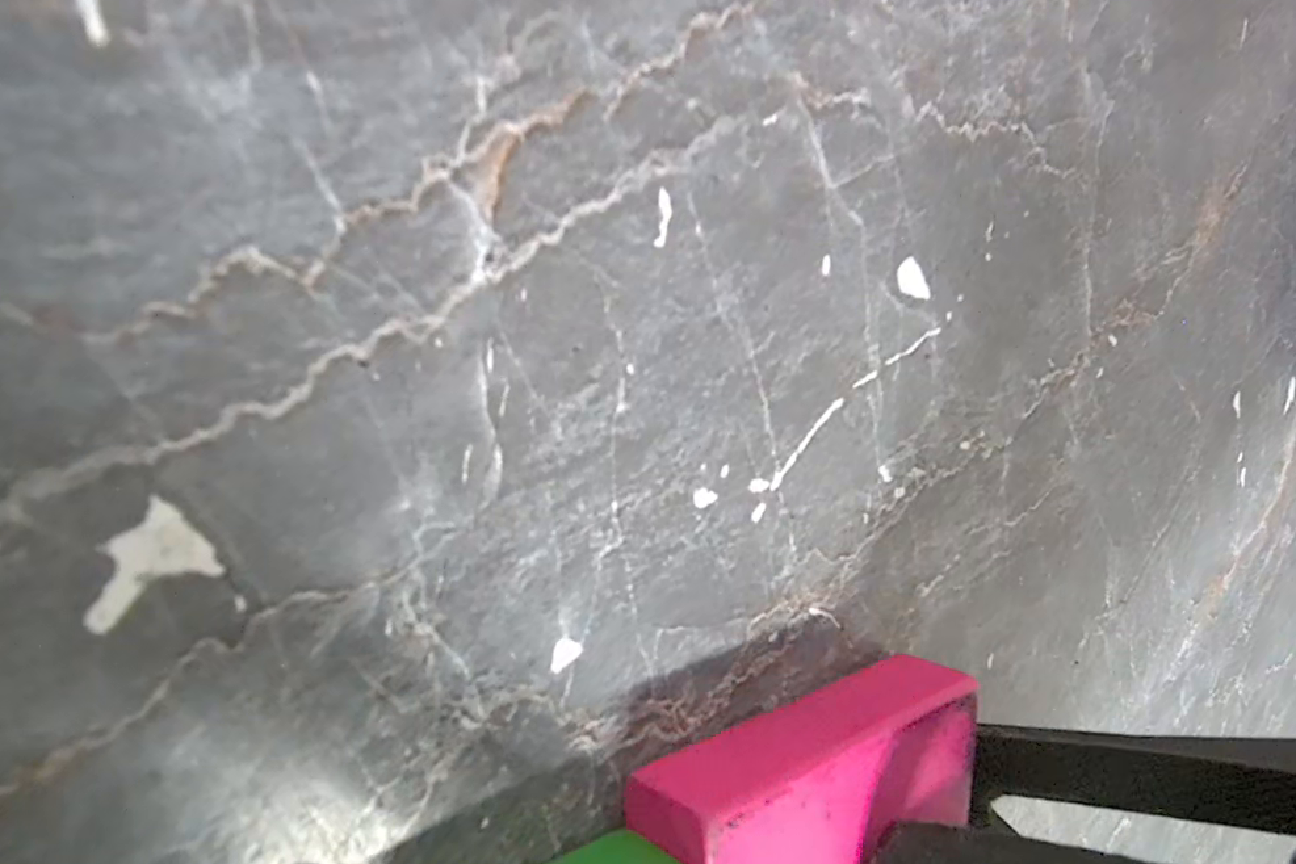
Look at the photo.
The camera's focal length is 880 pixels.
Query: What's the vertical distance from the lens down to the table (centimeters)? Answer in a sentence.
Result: The camera is at 7.4 centimeters.
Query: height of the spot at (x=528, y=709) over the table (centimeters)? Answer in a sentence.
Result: Its height is 0.0 centimeters.
